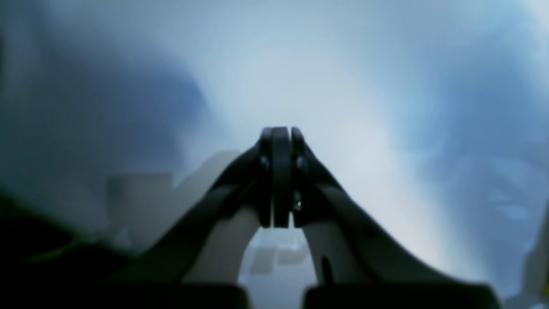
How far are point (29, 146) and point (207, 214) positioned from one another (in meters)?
0.22

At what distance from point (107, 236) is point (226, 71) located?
15.6 cm

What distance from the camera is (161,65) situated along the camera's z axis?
0.18m

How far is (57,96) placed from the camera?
184mm

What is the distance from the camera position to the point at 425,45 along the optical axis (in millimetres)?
176

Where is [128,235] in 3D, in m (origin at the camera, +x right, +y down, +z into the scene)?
(-0.115, 0.060, 0.176)

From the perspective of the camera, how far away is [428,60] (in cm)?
17.5

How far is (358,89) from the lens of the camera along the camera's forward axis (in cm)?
17.5

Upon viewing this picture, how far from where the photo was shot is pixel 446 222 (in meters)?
0.17

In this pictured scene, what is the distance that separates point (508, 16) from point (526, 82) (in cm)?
5.3

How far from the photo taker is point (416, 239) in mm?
167

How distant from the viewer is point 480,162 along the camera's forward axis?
169 mm

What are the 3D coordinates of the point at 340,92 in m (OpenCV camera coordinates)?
(0.046, -0.049, 0.176)

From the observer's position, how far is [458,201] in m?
0.17

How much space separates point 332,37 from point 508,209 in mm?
181

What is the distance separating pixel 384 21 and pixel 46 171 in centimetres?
29.0

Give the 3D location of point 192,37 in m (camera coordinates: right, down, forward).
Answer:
(-0.068, -0.095, 0.183)

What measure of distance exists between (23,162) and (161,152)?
11.6cm
